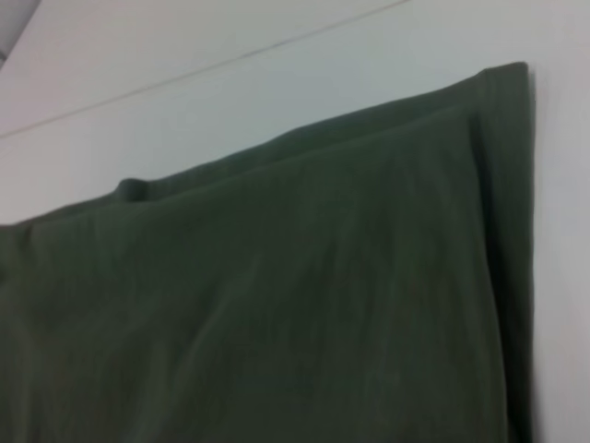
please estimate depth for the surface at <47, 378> ~35.7 cm.
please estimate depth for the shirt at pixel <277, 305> ~28.9 cm.
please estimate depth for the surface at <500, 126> ~28.0 cm.
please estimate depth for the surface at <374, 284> ~26.7 cm.
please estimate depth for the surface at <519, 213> ~24.8 cm.
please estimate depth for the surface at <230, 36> ~50.1 cm.
